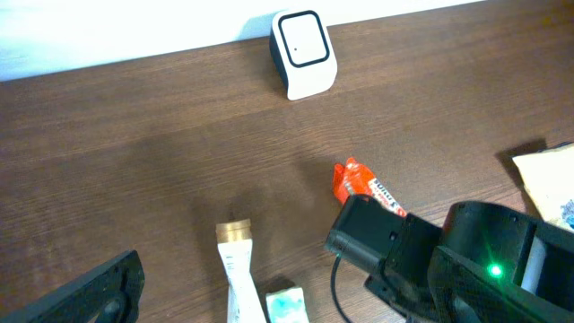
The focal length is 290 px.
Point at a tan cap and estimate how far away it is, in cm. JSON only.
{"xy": [234, 231], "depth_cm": 38.8}
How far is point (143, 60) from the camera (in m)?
0.499
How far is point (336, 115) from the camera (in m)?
0.526
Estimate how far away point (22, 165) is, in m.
0.423
